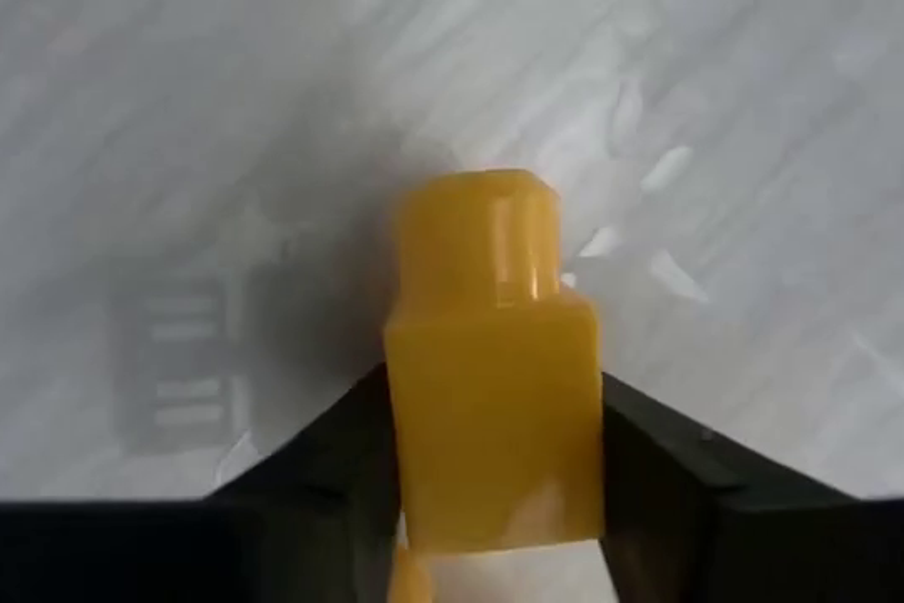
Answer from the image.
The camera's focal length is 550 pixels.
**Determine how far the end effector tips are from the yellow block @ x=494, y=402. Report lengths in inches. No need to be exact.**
Close to 1 in.

